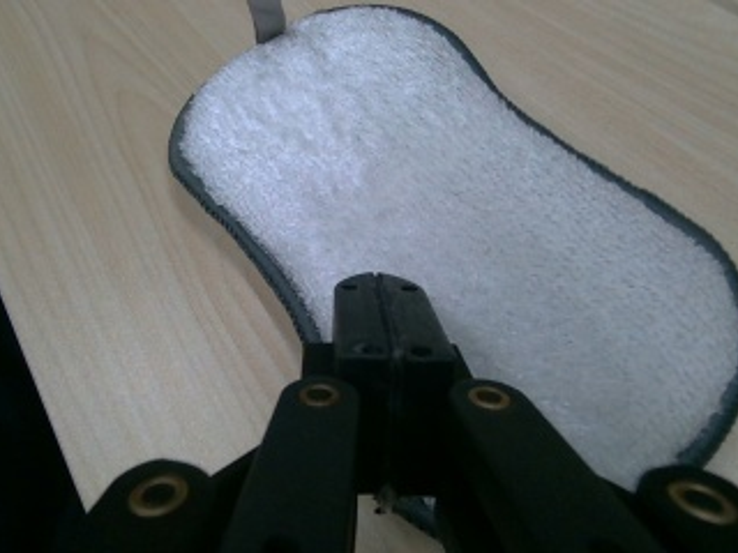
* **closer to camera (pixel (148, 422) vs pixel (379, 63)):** pixel (148, 422)
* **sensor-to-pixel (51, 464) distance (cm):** 20.7
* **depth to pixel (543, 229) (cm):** 12.8
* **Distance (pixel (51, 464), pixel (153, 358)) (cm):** 12.1
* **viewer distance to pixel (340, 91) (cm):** 14.7
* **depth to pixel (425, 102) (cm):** 14.6
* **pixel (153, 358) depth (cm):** 13.6
